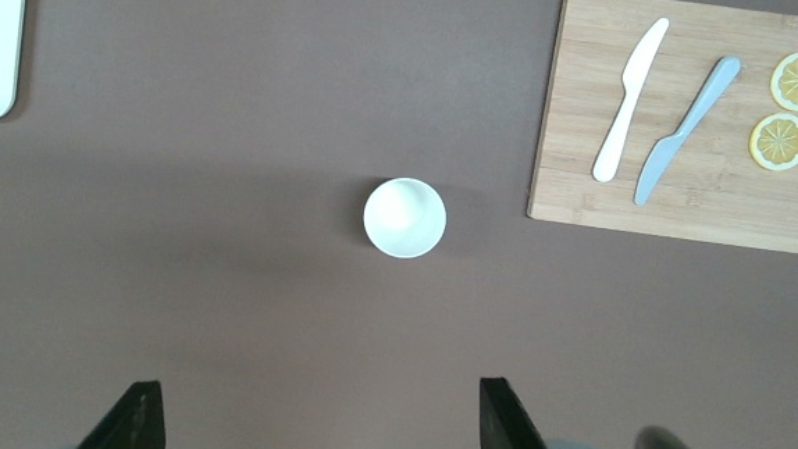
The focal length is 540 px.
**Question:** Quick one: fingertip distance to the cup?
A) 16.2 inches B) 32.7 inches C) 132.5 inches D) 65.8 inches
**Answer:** A

